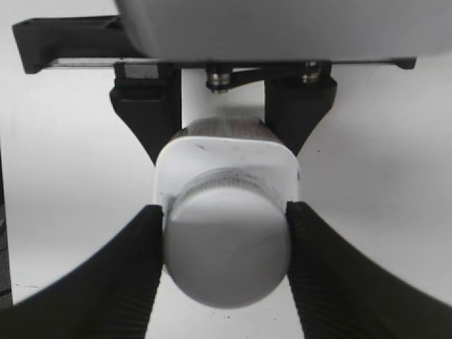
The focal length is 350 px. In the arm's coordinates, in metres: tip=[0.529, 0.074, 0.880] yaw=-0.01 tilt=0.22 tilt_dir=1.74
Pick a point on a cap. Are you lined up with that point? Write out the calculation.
Cap: at (226, 241)
Where the gripper would land: (224, 229)
Offset right in the image ≈ 0.001 m
Offset up in the image ≈ 0.004 m
Image right, in the arm's axes = (cos(yaw), sin(yaw)) = (cos(-0.01), sin(-0.01)) = (1.000, -0.010)
Image up, in the arm's axes = (-sin(yaw), cos(yaw)) = (0.010, 1.000)
Move = offset right * image right + offset up * image up = 0.001 * (1.000, -0.010) + 0.004 * (0.010, 1.000) = (0.001, 0.004) m
Target = tip + move = (0.529, 0.074) + (0.001, 0.004) = (0.530, 0.078) m
Length of the move = sqrt(0.001^2 + 0.004^2) = 0.004 m
Lined up (within 0.02 m)? 0.004 < 0.02, so yes
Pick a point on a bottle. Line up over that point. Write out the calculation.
Bottle: at (226, 157)
Where the gripper would land: (224, 229)
Offset right in the image ≈ 0.001 m
Offset up in the image ≈ 0.023 m
Image right, in the arm's axes = (cos(yaw), sin(yaw)) = (cos(-0.01), sin(-0.01)) = (1.000, -0.010)
Image up, in the arm's axes = (-sin(yaw), cos(yaw)) = (0.010, 1.000)
Move = offset right * image right + offset up * image up = 0.001 * (1.000, -0.010) + 0.023 * (0.010, 1.000) = (0.001, 0.023) m
Target = tip + move = (0.529, 0.074) + (0.001, 0.023) = (0.530, 0.097) m
Length of the move = sqrt(0.001^2 + 0.023^2) = 0.023 m
Lined up before the move (within 0.02 m)? 0.023 >= 0.02, so no
